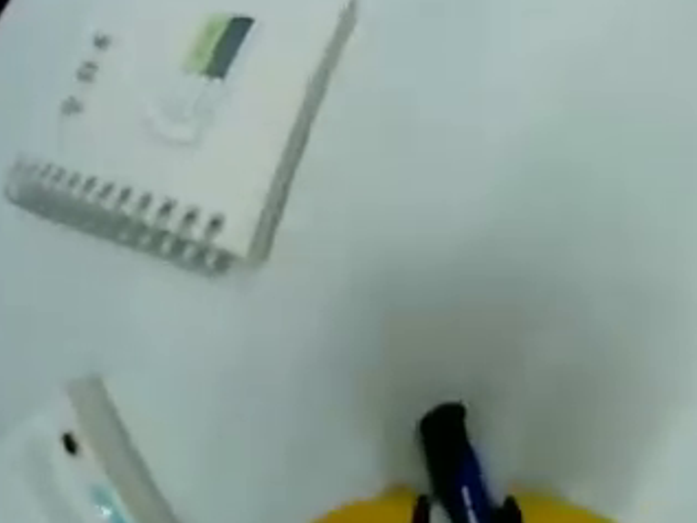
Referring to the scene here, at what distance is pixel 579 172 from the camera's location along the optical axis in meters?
0.111

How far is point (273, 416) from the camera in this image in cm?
12.4

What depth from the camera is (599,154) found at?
0.360 ft

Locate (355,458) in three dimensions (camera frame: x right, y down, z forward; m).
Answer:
(0.000, 0.053, 0.119)

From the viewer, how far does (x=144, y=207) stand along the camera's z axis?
0.396ft

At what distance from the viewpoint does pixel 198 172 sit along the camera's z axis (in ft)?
0.386

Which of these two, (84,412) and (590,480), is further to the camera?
(84,412)

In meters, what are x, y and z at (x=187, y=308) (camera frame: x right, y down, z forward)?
(-0.048, 0.013, 0.131)

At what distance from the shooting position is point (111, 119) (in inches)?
4.97

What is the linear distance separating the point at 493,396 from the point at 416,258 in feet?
0.135

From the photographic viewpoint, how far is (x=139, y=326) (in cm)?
13.5

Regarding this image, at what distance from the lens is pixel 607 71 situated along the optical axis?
110 mm

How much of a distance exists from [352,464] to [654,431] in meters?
0.085

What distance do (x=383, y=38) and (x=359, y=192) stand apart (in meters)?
0.046

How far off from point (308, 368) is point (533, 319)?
0.060 meters

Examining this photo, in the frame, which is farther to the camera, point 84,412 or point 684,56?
point 84,412

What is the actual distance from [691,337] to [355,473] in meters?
0.102

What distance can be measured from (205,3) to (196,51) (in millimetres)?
18

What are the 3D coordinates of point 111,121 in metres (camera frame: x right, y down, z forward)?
(-0.075, -0.042, 0.126)

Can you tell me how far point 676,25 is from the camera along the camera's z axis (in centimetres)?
10.6
